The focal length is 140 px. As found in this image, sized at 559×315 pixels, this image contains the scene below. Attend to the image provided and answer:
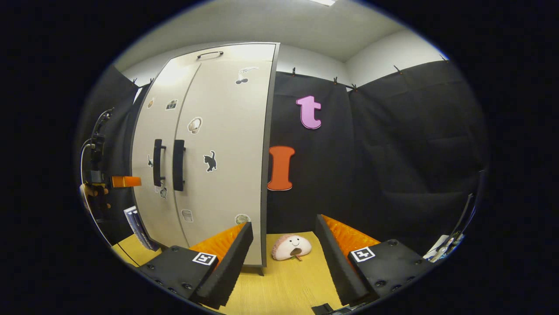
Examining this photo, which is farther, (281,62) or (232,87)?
(281,62)

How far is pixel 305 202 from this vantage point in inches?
35.08

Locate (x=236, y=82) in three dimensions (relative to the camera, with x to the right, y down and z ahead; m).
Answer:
(-0.140, -0.281, 0.362)

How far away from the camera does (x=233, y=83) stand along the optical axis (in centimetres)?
36.0

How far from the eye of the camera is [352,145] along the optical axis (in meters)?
0.951

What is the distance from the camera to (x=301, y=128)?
912 millimetres

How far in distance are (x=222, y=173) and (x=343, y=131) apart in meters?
0.923

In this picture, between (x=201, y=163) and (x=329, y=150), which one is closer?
(x=201, y=163)

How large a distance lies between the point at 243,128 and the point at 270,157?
1.592ft

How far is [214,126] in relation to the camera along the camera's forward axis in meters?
0.351

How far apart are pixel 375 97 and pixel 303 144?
0.703 m

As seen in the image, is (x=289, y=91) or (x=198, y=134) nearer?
(x=198, y=134)

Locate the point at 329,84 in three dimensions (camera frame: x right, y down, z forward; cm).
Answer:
(42.6, -76.3, 99.7)

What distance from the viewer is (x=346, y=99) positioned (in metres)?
0.979

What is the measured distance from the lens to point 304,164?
2.959 feet

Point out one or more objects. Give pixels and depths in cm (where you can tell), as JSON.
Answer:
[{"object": "wooden counter", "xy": [284, 288]}, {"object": "plush toy", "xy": [291, 247], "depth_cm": 56.3}, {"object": "cabinet", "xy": [218, 144], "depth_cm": 35.3}]

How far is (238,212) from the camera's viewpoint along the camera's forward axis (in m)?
0.361

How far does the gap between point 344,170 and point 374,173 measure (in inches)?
9.01
